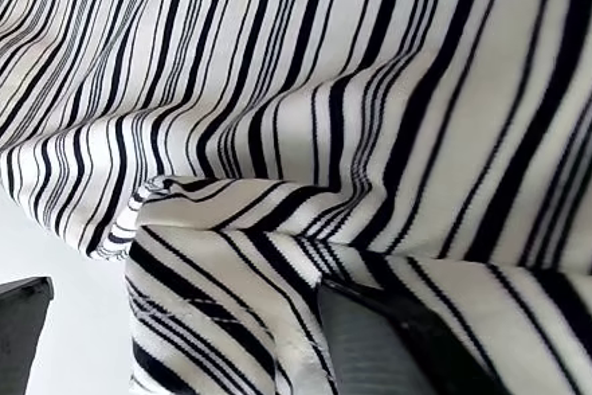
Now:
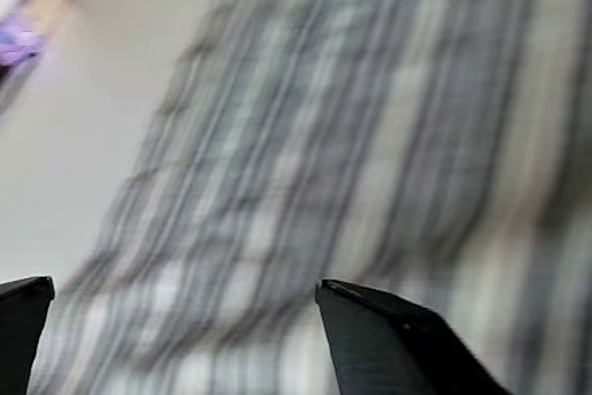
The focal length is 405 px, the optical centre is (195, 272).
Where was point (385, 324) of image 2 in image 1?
on the gripper
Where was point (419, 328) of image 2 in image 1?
on the gripper
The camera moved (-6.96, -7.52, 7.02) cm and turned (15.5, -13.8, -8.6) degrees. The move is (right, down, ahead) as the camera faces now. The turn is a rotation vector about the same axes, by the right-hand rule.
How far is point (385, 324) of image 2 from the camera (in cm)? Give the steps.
In image 1: it moves with the camera, so can't triangulate
Depth by eye: about 6.7 cm
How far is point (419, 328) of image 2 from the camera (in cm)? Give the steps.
In image 1: it moves with the camera, so can't triangulate
Depth by eye: about 6.5 cm
